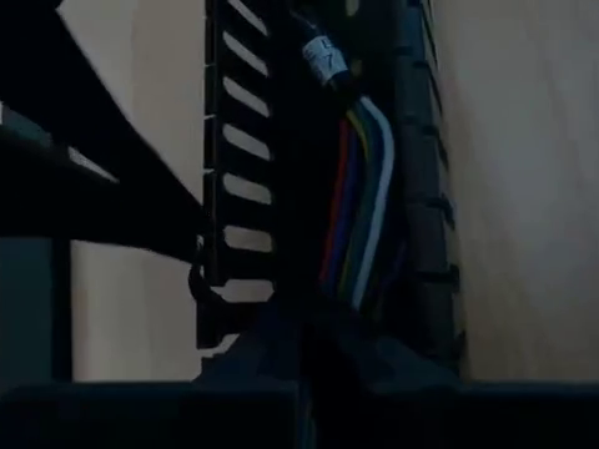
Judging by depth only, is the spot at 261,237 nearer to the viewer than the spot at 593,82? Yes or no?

no

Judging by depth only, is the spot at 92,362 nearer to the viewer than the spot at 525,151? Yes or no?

no

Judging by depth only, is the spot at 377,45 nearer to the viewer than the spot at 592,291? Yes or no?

no

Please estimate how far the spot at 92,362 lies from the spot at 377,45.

15.6 cm

